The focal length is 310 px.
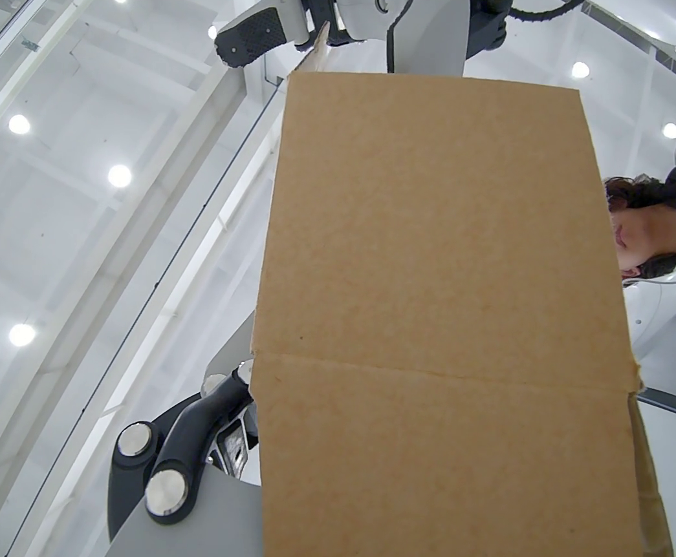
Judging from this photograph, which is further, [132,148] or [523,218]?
[132,148]

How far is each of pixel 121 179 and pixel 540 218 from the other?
375.4cm

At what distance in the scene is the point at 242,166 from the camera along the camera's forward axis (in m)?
3.062

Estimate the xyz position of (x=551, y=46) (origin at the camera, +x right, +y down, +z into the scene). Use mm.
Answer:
(2340, -2525, 3446)

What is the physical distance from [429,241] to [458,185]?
0.016 meters

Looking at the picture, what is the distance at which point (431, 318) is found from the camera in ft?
0.194

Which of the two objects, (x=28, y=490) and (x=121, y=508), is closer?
(x=121, y=508)

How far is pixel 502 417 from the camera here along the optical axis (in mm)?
54

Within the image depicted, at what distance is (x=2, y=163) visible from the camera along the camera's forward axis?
102.28 inches

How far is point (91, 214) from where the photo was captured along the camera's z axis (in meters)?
2.833

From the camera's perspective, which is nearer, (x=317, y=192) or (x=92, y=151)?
(x=317, y=192)

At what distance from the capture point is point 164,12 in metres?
2.993

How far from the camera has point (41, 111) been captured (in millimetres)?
2676

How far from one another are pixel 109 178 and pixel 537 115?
3.812 m

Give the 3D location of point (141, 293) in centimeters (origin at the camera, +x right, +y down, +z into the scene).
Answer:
(-227.5, 18.2, 325.8)

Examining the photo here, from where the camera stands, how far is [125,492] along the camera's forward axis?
58 millimetres

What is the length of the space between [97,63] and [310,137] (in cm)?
438.3
